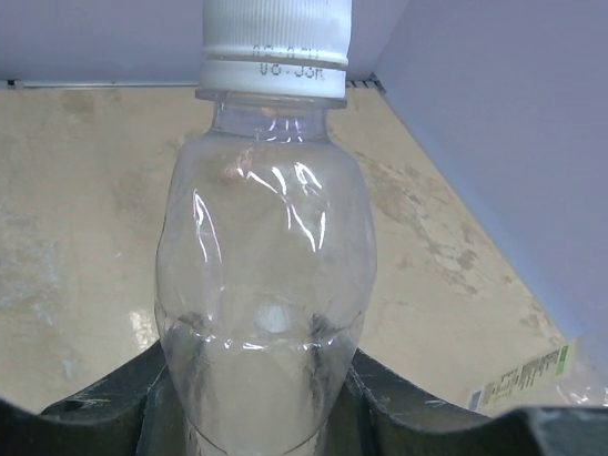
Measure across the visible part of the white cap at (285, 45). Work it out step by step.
True size: about 2.9 cm
Edge pixels: (204, 42), (348, 49)
Apparent size = sqrt((348 - 204)^2 + (49 - 42)^2) = 144 px
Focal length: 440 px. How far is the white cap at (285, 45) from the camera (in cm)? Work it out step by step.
Distance from the camera = focal length * true size / apparent size = 440 * 2.9 / 144 = 8.9 cm
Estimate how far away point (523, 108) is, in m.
0.647
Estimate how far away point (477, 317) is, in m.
0.591
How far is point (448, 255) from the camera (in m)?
0.643
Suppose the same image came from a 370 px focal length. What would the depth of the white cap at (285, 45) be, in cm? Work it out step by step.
Distance from the camera = focal length * true size / apparent size = 370 * 2.9 / 144 = 7.5 cm
